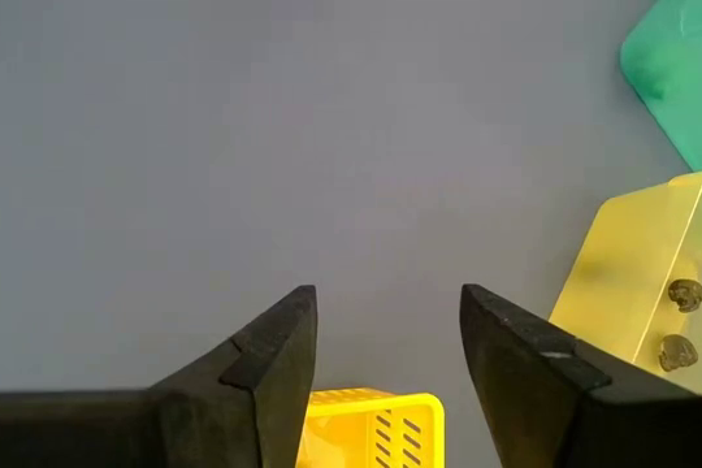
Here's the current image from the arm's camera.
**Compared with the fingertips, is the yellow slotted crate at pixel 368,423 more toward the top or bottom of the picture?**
Bottom.

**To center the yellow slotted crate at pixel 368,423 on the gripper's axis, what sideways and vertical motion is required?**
0.3 cm left, 11.8 cm down.

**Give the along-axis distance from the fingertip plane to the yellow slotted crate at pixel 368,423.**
7.8 cm.

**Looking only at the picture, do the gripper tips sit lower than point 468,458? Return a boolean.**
False.

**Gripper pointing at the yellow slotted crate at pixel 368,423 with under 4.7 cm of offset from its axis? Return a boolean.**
False

